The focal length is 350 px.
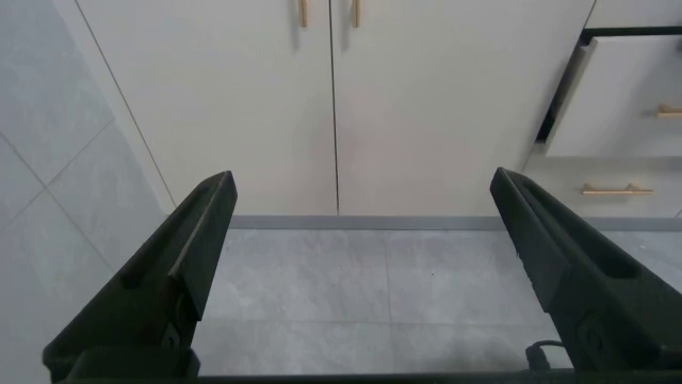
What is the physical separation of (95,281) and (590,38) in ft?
3.222

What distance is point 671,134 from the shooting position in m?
0.728

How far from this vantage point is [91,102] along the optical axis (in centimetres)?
61.8

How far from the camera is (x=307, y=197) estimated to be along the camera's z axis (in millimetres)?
851

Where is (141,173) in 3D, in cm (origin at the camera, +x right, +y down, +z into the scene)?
(-45.0, -5.0, 77.4)

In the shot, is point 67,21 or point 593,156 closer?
point 67,21

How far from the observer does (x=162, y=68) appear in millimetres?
618

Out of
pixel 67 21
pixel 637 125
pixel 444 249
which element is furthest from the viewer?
pixel 444 249

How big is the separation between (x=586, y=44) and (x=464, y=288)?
58.6 centimetres

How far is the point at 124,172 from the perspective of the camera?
714 mm

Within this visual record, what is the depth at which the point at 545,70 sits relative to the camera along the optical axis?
62.0 cm

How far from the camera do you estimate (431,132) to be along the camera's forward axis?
0.714 m

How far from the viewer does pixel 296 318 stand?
0.834 meters

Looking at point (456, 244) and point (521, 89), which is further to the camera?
point (456, 244)

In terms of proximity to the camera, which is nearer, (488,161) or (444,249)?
(488,161)

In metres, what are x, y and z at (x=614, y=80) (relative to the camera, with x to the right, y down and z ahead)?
(0.509, -0.213, 0.635)

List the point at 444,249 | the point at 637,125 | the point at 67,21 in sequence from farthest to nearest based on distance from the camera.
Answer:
the point at 444,249 > the point at 637,125 > the point at 67,21

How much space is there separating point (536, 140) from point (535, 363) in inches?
18.15

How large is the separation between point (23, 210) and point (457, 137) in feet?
2.460

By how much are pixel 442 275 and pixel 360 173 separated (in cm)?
35.9

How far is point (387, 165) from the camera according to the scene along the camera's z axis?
77.8 cm

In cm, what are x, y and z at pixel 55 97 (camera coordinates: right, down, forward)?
(-45.3, -15.5, 54.1)

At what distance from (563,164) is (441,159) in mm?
282
